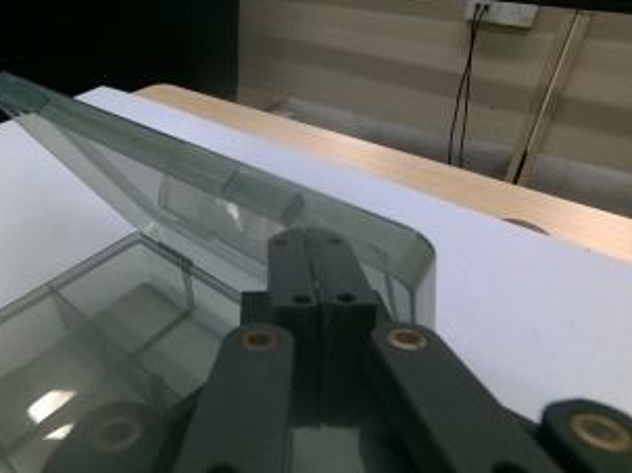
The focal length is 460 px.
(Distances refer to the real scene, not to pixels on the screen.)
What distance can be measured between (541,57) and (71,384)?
1.435 m

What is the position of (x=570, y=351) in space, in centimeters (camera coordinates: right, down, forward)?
(14.8, 6.7, 28.3)

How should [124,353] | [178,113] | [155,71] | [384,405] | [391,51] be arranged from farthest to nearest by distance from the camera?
[391,51]
[155,71]
[178,113]
[124,353]
[384,405]

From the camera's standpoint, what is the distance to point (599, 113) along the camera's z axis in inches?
52.68

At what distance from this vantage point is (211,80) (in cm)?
131.9

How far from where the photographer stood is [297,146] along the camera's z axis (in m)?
0.520

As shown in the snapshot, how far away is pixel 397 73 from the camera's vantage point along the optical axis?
149.4 centimetres

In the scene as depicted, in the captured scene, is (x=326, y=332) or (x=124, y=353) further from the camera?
(x=124, y=353)

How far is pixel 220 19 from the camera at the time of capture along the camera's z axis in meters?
1.270

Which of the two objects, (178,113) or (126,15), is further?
(126,15)

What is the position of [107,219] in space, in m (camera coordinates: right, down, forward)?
(-0.172, -0.014, 0.357)

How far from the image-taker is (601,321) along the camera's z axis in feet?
0.997

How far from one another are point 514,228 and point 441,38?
3.859 ft

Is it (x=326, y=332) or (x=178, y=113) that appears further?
(x=178, y=113)

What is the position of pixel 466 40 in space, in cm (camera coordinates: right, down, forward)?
(42.7, -56.5, 136.0)

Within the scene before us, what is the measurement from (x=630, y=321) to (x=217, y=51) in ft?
4.129

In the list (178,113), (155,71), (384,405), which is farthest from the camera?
(155,71)

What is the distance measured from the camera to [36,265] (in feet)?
1.015

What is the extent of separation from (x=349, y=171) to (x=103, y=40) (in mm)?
837

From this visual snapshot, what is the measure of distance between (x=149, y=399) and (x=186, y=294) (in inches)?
3.00

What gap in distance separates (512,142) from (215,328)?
1.418 meters

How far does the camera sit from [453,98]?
57.73 inches

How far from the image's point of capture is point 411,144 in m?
1.606
